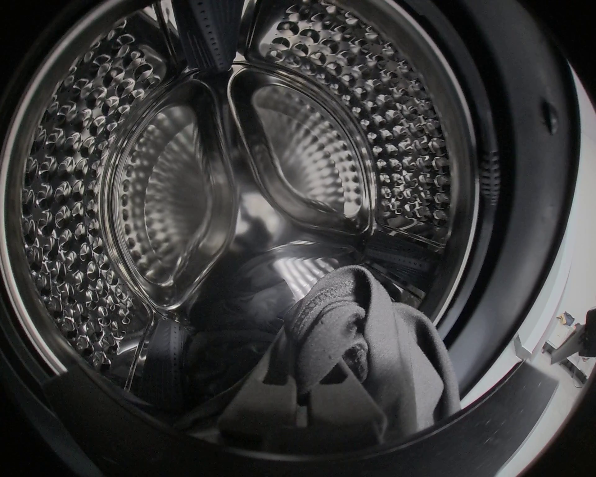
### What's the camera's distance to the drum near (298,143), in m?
Somewhere near 0.245 m.

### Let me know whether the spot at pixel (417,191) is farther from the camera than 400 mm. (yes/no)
no

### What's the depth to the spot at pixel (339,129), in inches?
The camera is 10.5 in from the spot at pixel (339,129).

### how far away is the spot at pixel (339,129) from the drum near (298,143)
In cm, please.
About 9.6 cm.

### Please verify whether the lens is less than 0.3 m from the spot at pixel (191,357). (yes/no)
yes

